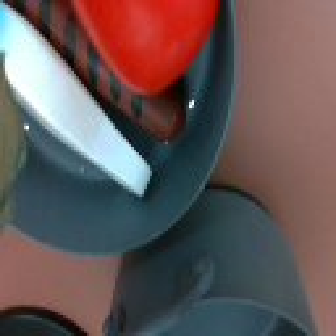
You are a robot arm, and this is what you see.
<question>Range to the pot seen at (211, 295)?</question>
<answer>Roughly 13.0 centimetres</answer>
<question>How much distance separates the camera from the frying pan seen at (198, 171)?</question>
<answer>Roughly 13.8 centimetres</answer>
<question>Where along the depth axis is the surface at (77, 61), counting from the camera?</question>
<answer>Roughly 13.6 centimetres</answer>
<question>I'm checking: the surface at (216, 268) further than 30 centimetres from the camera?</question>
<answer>No</answer>
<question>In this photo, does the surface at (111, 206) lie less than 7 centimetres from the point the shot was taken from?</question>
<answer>No</answer>
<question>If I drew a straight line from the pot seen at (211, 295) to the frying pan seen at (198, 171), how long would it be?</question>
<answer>Roughly 3.9 centimetres</answer>
